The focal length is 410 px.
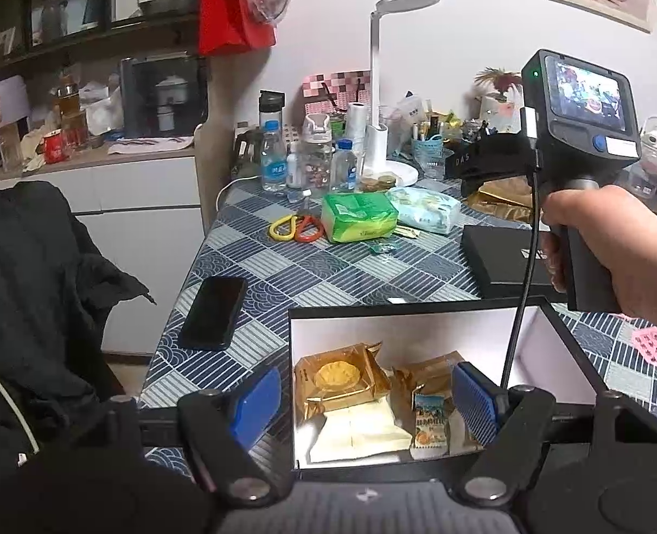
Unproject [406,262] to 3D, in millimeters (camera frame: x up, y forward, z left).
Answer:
(8, 737, -143)

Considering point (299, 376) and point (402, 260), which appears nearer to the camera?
point (299, 376)

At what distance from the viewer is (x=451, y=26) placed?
1.121 metres

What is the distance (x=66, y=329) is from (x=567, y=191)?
0.620 metres

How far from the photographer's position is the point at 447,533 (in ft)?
0.156

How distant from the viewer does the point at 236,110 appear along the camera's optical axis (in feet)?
4.193

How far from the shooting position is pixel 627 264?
180 mm

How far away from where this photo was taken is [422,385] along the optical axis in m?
0.431

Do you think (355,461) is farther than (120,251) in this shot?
No

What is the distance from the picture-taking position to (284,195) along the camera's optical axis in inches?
38.33

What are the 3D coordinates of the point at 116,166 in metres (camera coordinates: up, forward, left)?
(0.272, 0.968, 0.580)

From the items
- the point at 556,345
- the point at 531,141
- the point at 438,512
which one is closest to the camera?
the point at 438,512

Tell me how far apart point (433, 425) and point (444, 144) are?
962mm

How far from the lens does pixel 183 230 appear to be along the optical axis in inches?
42.63

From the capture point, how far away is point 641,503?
0.139 feet

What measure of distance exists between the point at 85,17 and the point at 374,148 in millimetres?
1048

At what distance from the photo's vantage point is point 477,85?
1.183 m

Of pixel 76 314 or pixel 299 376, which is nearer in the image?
pixel 299 376

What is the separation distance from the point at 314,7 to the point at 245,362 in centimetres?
111.0

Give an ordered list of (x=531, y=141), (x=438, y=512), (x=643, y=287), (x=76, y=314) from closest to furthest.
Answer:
(x=438, y=512) → (x=643, y=287) → (x=531, y=141) → (x=76, y=314)

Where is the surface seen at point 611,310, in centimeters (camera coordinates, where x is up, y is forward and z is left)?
(-2.7, 20.9, -17.8)

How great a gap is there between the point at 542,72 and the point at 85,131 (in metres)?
1.217

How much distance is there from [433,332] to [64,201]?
1.983 ft
